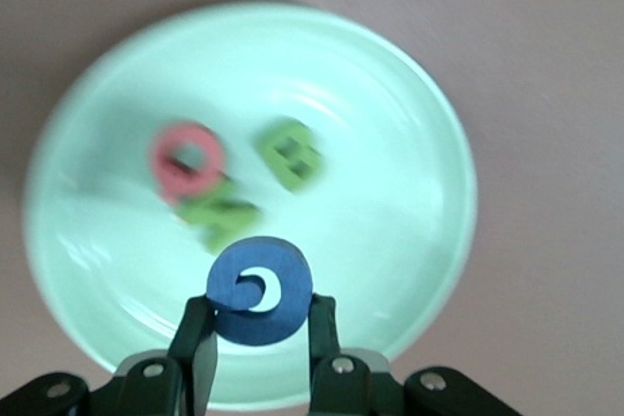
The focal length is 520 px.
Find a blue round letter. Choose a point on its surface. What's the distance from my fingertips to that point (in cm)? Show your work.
Where the fingertips would meet: at (260, 324), depth: about 16.4 cm
Blue round letter: at (260, 291), depth: about 14.8 cm
Ahead = object depth - fingertip depth = 14.8 - 16.4 = -1.6 cm
Right of the fingertips: about 0.1 cm
Down from the fingertips: about -1.5 cm
Distance = sqrt(ahead^2 + right^2 + down^2) = sqrt((-1.6)^2 + 0.1^2 + (-1.5)^2) = 2.2 cm
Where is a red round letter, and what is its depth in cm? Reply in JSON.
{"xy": [189, 160], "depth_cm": 23.5}
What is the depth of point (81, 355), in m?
0.261
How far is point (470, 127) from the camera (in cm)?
26.2
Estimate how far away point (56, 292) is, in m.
0.227
